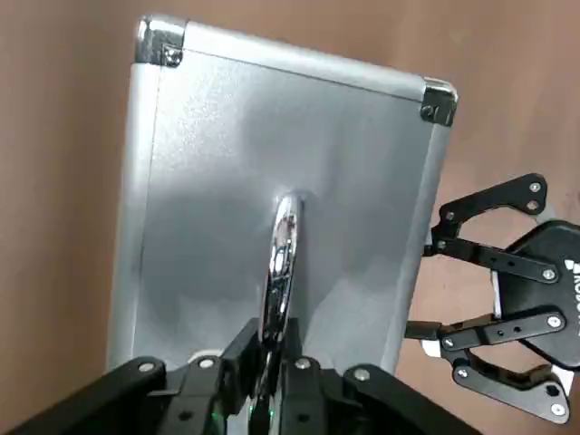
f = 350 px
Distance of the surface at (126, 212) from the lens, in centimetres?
17.1 cm

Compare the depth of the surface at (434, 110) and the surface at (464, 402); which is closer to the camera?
the surface at (434, 110)

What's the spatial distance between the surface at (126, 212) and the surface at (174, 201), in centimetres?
2.4 cm

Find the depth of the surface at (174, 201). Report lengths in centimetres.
17.2 cm

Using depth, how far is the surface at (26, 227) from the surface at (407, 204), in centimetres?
30.1 cm

